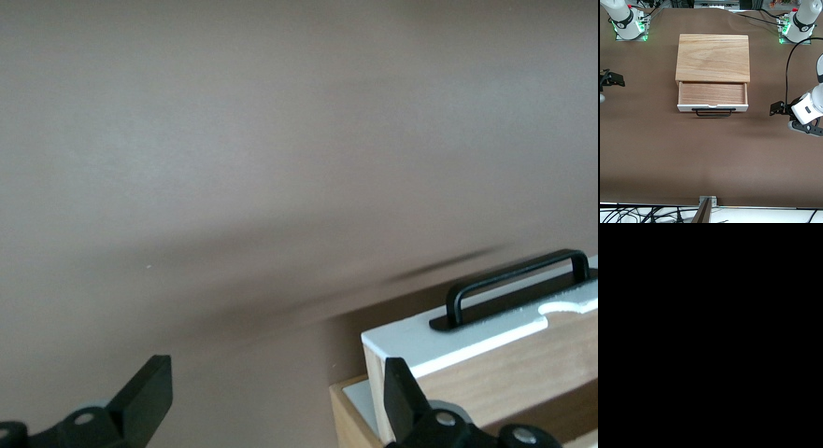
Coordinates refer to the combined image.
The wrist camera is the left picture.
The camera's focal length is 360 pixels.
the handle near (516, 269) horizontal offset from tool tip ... Right by 22 centimetres
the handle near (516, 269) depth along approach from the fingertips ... 19 centimetres
